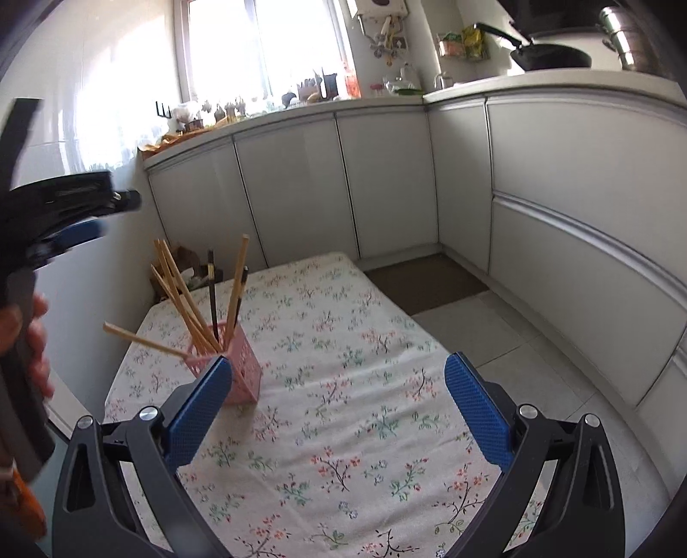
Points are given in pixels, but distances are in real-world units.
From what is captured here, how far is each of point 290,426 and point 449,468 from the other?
0.629ft

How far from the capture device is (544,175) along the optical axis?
484mm

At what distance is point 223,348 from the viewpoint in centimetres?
32.2

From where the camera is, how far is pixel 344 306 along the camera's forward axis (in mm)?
494

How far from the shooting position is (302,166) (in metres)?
0.940

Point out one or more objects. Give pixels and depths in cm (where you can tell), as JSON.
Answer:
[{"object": "pink slotted holder", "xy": [238, 365], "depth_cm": 30.4}, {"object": "floral tablecloth", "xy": [343, 386], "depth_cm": 33.4}, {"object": "counter", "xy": [536, 81]}, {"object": "steel pot", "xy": [627, 38]}, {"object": "black wok", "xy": [549, 53]}]

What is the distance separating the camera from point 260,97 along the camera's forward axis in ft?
4.096

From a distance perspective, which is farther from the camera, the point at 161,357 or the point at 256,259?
the point at 256,259

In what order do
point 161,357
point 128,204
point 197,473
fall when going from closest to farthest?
point 128,204 → point 197,473 → point 161,357

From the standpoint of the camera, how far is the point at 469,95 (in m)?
0.623

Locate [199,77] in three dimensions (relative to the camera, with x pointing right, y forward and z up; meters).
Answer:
(-0.890, 1.117, 1.314)

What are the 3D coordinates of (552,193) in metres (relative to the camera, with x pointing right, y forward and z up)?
(0.545, 0.481, 0.231)

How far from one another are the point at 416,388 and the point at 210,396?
276 mm

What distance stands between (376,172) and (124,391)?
1.089m

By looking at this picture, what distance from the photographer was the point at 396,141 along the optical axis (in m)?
0.955

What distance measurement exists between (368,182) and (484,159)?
1.572ft

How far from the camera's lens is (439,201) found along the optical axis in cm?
110.0
